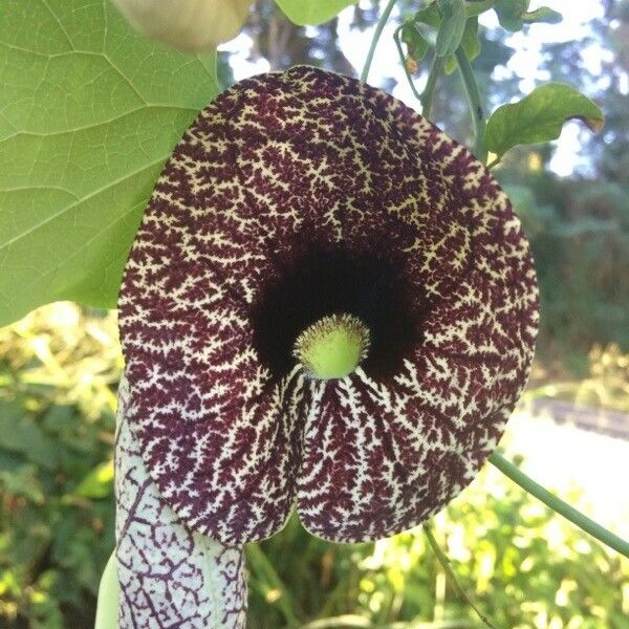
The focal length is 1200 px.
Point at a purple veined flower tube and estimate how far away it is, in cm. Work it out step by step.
Location: (301, 280)
Endpoints: (276, 532), (355, 83)
Apparent size = √((355 − 276)² + (532 − 83)²) = 456 px
Physical size ≈ 8.8 cm
Depth = focal length × physical size ÷ apparent size = 1200 × 8.8 ÷ 456 = 23.2 cm
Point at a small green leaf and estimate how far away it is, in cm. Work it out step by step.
Location: (540, 117)
Endpoints: (485, 134), (591, 101)
Apparent size = √((591 − 485)² + (134 − 101)²) = 111 px
Physical size ≈ 2.3 cm
Depth = focal length × physical size ÷ apparent size = 1200 × 2.3 ÷ 111 = 24.9 cm
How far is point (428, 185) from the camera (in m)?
0.224
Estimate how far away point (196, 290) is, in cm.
22.7
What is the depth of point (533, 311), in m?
0.228
